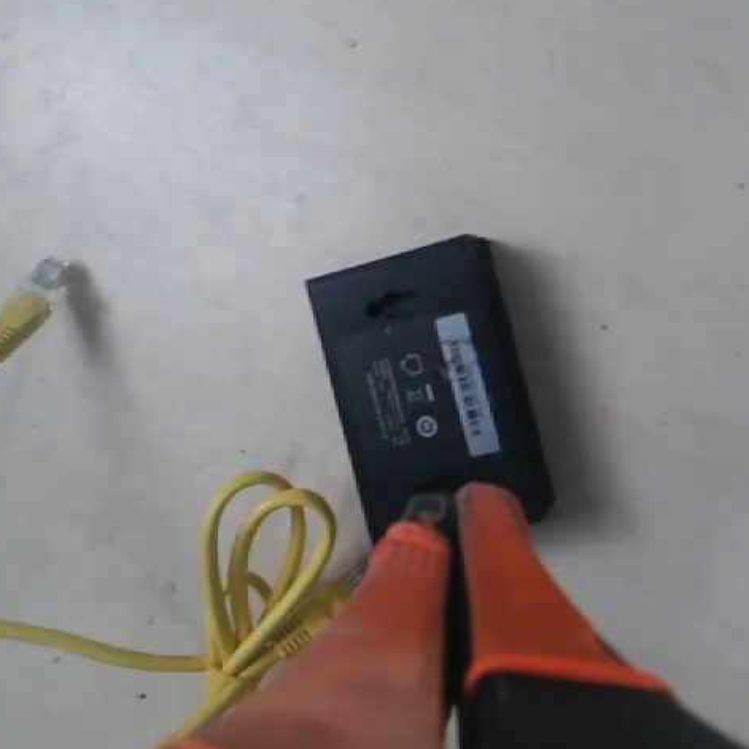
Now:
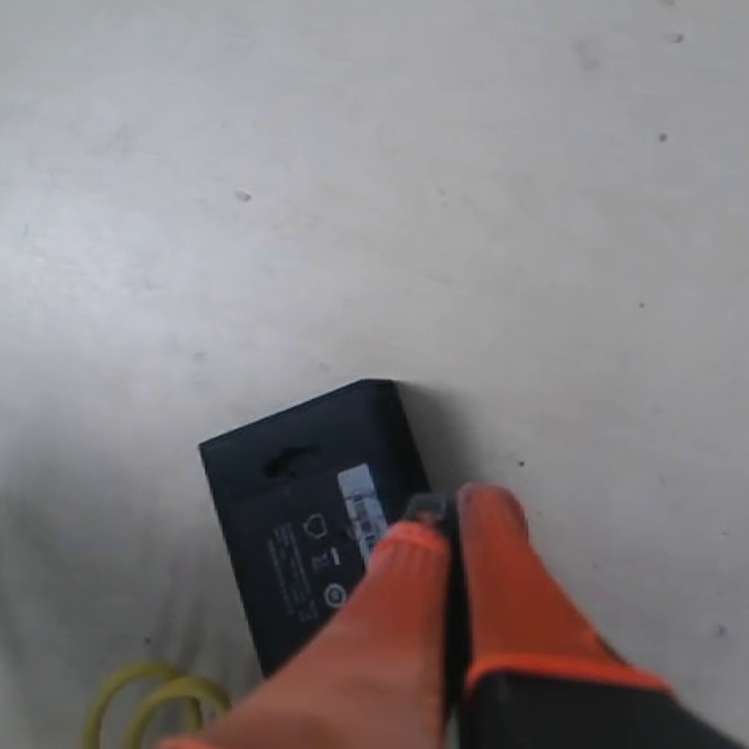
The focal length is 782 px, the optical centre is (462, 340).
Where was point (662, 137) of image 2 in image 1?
out of view
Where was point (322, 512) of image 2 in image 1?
[419, 353]
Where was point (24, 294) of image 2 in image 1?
[130, 124]
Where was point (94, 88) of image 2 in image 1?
out of view
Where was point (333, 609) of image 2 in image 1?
[423, 438]
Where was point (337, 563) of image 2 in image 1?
[431, 399]
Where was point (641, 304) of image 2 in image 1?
[737, 182]
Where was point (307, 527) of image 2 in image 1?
[404, 364]
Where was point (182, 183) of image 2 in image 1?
[287, 23]
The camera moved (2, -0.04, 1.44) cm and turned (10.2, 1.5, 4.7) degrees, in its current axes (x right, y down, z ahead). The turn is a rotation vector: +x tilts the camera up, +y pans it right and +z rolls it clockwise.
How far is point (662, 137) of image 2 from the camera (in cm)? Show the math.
Same point in image 1: out of view, so can't triangulate
Depth by eye ≈ 21.0 cm
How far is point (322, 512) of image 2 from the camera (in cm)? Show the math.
Same point in image 1: (419, 353)
Lens distortion: small
Corrected for the turn = (419, 353) rotated by (-10.2, -1.5, -4.7) degrees = (404, 499)
Parallax in x = 404 − 322 = 82 px
Pixels from centre = 404 − 462 = -58 px
Depth = (focal length × move right − pixels from centre × move ahead) ÷ parallax = (782 × 2 − (-58) × 1.44) ÷ 82 = (1564 − (-83.52)) ÷ 82 = 1647.52 ÷ 82 = 20.1 cm
